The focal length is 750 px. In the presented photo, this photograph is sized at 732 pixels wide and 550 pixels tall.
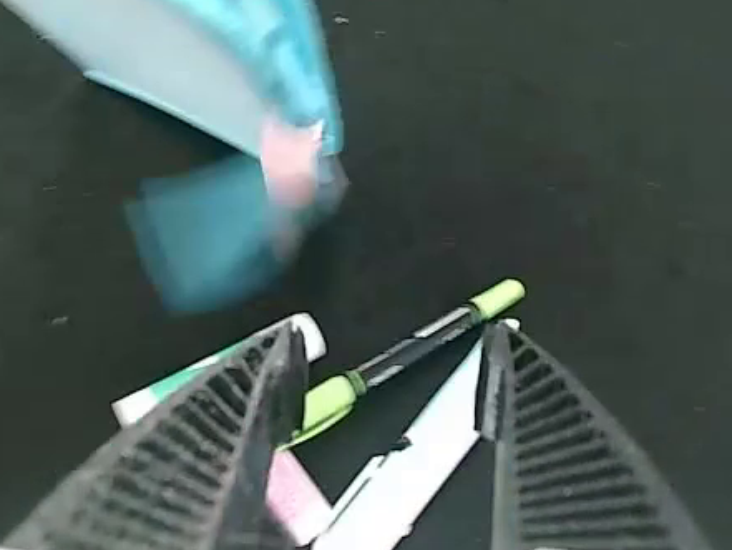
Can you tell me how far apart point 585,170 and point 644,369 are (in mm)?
100

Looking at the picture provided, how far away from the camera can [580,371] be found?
0.35m

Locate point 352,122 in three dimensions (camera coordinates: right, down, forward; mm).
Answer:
(-6, -73, 354)

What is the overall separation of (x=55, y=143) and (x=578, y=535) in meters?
0.29

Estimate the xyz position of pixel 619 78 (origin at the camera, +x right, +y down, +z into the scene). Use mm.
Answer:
(134, -103, 393)

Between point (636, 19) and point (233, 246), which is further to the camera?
point (636, 19)

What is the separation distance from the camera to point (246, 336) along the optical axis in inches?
12.47

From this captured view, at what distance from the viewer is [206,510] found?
91 mm

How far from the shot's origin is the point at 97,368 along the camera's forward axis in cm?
30.1

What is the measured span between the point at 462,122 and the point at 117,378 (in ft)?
0.65

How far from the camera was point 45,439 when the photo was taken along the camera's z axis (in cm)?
29.1

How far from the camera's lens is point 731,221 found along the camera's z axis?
38.3 cm

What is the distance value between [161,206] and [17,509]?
0.13 metres

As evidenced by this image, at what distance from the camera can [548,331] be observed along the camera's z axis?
0.35 metres

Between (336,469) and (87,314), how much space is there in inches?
4.65

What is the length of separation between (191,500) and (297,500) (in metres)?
0.22

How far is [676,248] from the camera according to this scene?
0.37 metres

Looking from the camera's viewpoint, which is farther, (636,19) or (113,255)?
(636,19)

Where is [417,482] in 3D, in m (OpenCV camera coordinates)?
(0.021, 0.084, 0.313)

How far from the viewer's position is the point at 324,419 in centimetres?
30.5
